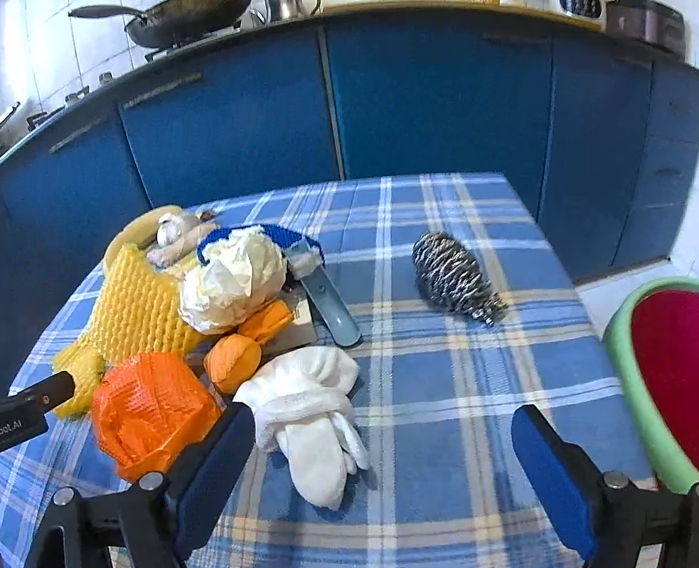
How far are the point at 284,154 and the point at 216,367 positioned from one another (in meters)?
0.514

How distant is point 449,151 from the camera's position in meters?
0.653

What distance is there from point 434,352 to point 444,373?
1.7 centimetres

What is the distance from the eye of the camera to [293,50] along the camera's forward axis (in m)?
0.498

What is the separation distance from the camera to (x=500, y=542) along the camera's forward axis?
11.2cm

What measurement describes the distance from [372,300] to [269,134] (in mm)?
458

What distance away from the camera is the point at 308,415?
0.151 m

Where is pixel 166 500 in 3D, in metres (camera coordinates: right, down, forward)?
(-0.045, 0.050, 0.064)

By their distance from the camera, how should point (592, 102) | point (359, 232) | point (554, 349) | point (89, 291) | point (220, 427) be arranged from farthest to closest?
point (592, 102)
point (89, 291)
point (359, 232)
point (554, 349)
point (220, 427)

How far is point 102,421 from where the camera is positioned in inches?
6.09

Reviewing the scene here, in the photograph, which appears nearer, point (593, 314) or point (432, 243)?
point (432, 243)

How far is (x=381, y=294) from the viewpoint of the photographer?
25.8 cm

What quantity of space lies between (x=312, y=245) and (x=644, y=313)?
29.5 centimetres

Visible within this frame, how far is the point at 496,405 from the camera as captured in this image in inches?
6.68

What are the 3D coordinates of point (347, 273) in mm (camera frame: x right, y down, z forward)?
(-2, -9, 285)

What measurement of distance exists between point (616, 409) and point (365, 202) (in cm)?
31.2

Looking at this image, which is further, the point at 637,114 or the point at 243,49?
the point at 637,114

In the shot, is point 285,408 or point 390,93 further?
point 390,93

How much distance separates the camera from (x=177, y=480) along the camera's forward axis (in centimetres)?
6.9

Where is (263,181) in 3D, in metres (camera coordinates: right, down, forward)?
(-0.162, -0.193, 0.632)

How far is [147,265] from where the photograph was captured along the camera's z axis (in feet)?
0.658

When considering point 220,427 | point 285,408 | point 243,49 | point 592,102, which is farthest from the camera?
point 592,102

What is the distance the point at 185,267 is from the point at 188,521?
20.7 cm
